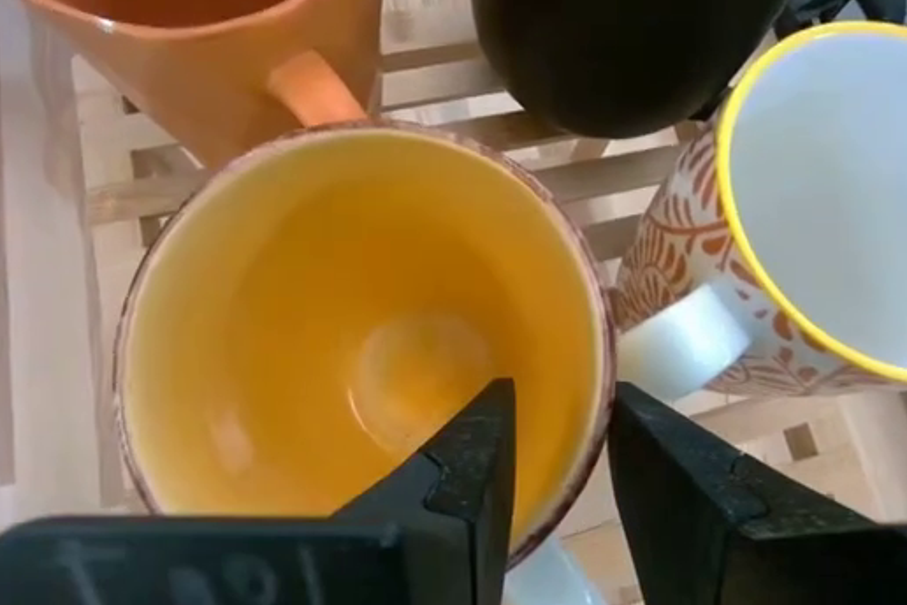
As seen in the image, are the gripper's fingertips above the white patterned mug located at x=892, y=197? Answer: No
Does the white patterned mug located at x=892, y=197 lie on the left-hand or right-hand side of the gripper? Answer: Right
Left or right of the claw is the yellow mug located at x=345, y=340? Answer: Left
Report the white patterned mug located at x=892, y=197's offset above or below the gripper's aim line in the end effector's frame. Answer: 1.2 inches up
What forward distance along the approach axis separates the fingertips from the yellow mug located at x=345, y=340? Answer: 1.6 inches
